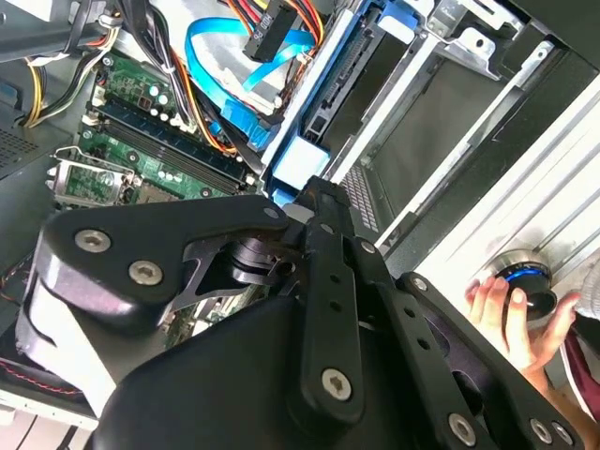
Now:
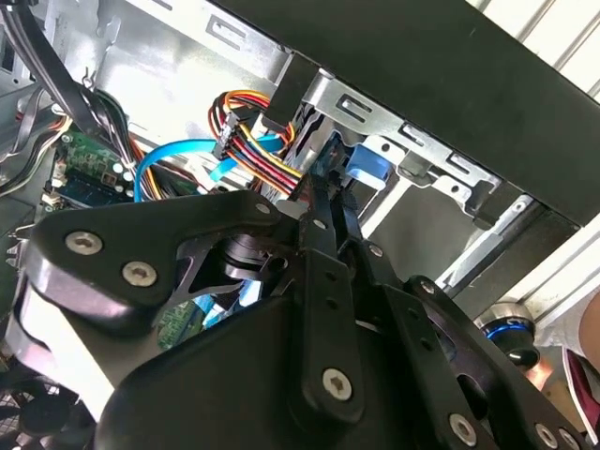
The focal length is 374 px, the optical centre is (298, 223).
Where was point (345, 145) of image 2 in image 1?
[378, 6]
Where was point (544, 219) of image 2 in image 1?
[564, 63]
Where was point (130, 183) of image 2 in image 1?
[165, 106]
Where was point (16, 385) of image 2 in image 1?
hidden
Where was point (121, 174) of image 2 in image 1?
[156, 97]
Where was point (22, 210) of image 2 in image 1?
[62, 138]
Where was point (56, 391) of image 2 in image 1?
hidden
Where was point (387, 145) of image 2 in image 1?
out of view
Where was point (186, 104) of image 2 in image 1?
hidden
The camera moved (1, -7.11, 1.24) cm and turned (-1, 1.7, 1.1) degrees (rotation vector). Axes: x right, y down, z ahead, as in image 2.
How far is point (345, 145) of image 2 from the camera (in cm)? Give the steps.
Match in image 1: (378, 6)
Lens distortion: small
With the camera's turn undone = (378, 6) rotated by (1, -1.7, -1.1) degrees = (363, -3)
Parallax in y = -3 - 145 = -148 px
Pixels from centre = -3 - 223 = -226 px
Depth = (focal length × move down - pixels from centre × move ahead) / parallax = (374 × (-7.11) - (-226) × 1.24) / (-148) = (-2659.14 - (-280.24)) / (-148) = -2378.9 / (-148) = 16.1 cm
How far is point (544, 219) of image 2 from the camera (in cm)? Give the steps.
Match in image 1: (564, 63)
Lens distortion: small
With the camera's turn undone = (564, 63) rotated by (1, -1.7, -1.1) degrees = (546, 54)
Parallax in y = 54 - 219 = -165 px
Pixels from centre = 54 - 223 = -169 px
Depth = (focal length × move down - pixels from centre × move ahead) / parallax = (374 × (-7.11) - (-169) × 1.24) / (-165) = (-2659.14 - (-209.56)) / (-165) = -2449.58 / (-165) = 14.8 cm
